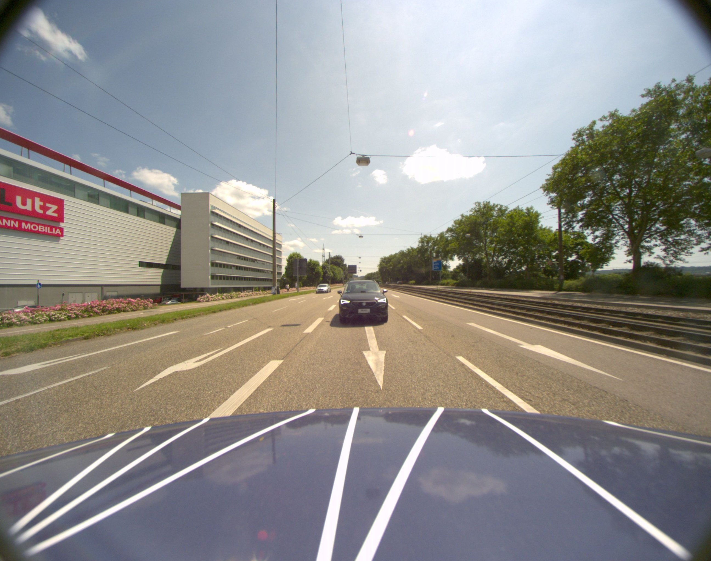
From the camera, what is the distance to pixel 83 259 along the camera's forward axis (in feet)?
166

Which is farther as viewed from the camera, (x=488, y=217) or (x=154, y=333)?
(x=488, y=217)

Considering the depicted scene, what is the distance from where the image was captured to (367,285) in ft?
35.5

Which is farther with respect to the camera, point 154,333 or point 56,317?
point 56,317

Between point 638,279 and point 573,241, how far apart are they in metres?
17.8

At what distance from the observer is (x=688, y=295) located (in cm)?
1915

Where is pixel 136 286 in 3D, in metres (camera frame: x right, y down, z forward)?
(-55.09, 0.73, 62.49)

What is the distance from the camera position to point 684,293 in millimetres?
19324

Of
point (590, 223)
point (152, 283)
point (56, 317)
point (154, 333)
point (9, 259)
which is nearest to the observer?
point (154, 333)

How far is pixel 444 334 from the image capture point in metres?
7.56

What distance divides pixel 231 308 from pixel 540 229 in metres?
44.6

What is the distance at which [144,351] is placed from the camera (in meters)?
6.68

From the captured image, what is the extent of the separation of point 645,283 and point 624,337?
24290mm

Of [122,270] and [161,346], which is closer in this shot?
[161,346]

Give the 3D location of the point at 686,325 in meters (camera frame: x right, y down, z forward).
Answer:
(11.51, 1.47, 8.72)

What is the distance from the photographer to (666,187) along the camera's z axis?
2212cm

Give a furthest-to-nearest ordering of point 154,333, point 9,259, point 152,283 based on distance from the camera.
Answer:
point 152,283 → point 9,259 → point 154,333

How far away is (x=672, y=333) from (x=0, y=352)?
1790cm

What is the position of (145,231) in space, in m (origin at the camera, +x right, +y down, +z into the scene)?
(-54.91, -13.58, 64.93)

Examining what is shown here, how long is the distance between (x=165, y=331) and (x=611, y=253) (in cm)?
3945

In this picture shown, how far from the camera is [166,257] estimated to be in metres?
71.9

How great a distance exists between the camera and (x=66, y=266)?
156 feet

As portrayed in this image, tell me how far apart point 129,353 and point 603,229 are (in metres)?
39.7
